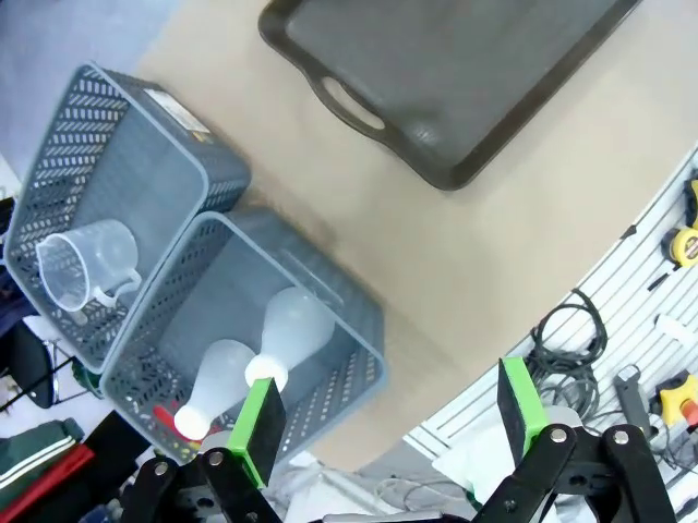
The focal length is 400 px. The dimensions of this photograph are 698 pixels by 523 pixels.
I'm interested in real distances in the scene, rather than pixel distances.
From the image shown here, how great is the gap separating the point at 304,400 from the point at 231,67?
42.1 centimetres

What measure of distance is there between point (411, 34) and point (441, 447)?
664mm

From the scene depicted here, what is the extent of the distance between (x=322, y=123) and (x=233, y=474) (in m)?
0.384

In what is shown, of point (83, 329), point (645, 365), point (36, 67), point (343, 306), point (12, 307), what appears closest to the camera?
point (343, 306)

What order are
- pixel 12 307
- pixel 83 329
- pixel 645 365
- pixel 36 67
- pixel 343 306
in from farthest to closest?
pixel 36 67, pixel 12 307, pixel 645 365, pixel 83 329, pixel 343 306

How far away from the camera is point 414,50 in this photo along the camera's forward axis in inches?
14.62

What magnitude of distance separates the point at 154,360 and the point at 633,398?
783 mm

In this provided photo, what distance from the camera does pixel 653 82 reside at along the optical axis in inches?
13.17

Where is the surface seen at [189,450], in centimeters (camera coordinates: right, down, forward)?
(-21.1, 23.8, 44.8)

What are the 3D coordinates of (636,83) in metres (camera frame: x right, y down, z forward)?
(0.332, -0.216, 0.340)

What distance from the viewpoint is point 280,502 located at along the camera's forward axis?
5.773 ft

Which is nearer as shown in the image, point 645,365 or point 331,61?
point 331,61

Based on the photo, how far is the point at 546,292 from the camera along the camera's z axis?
0.430m

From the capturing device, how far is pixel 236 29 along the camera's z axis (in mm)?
391

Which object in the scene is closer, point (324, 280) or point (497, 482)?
point (324, 280)

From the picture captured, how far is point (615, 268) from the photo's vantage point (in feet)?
1.756

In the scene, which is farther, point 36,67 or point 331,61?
point 36,67

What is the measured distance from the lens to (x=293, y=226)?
0.451 m

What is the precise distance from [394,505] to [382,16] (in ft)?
6.342

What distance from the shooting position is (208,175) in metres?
0.324

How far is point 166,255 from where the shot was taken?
1.114 feet

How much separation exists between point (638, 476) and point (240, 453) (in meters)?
0.108

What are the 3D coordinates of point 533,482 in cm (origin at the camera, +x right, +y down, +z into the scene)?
(4.1, 4.9, 7.4)
